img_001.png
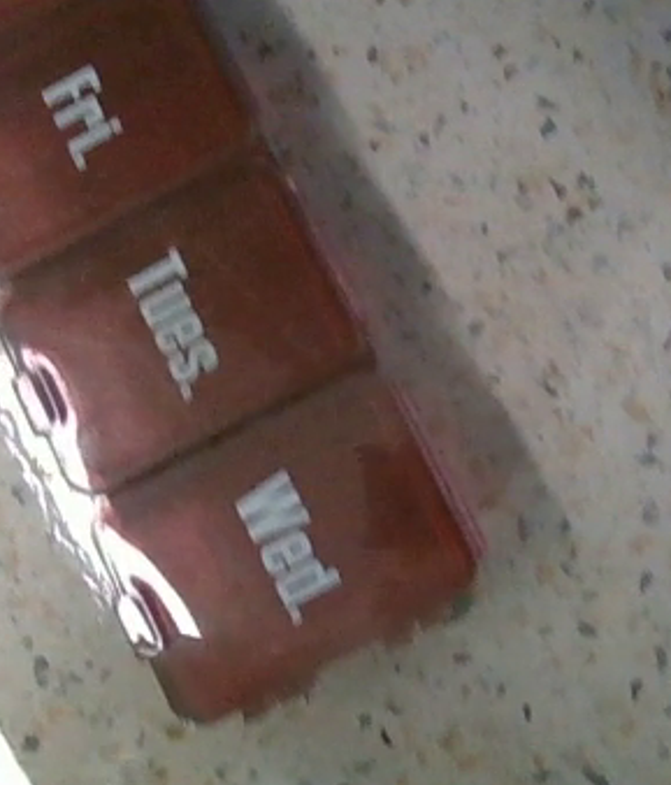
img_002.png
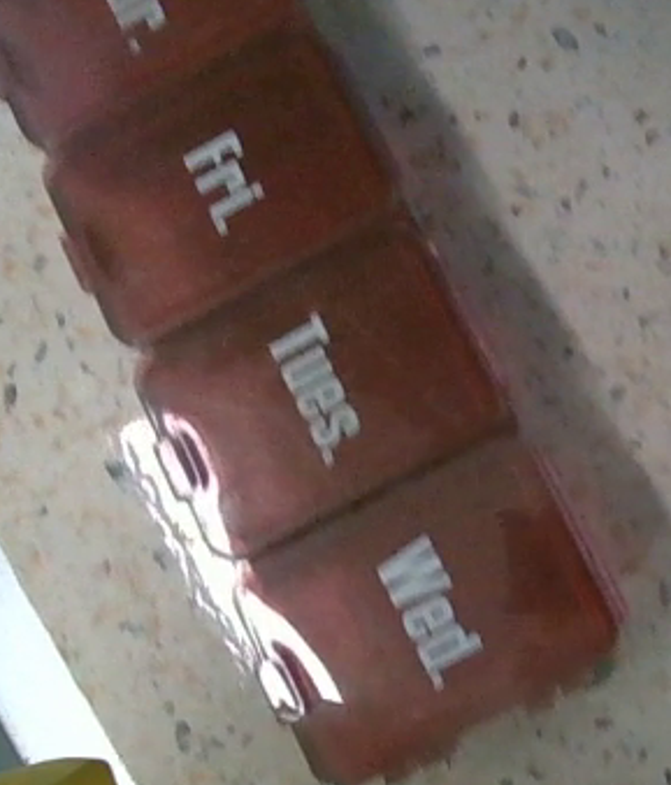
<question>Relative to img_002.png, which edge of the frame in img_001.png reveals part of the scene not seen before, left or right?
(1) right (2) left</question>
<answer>1</answer>
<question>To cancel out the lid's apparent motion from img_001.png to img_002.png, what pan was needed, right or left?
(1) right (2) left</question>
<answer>1</answer>
